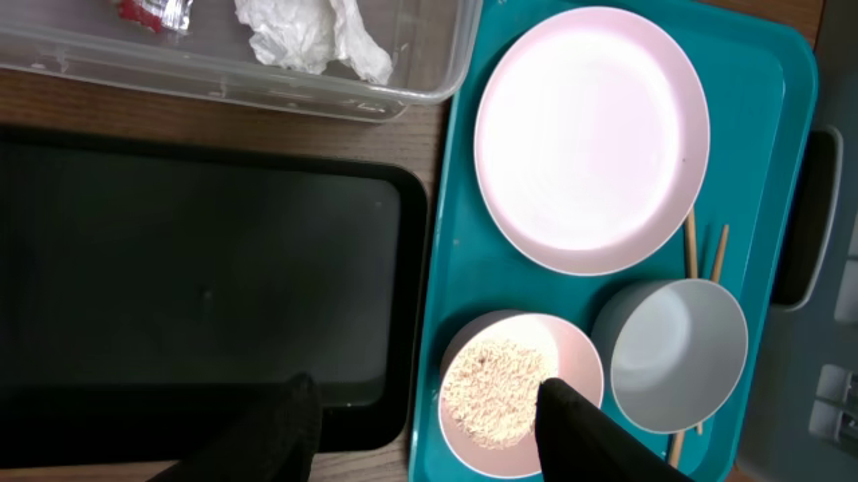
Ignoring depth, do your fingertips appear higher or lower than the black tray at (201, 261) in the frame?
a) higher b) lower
b
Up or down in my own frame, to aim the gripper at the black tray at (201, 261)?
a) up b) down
b
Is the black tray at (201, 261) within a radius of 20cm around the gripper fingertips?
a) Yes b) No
b
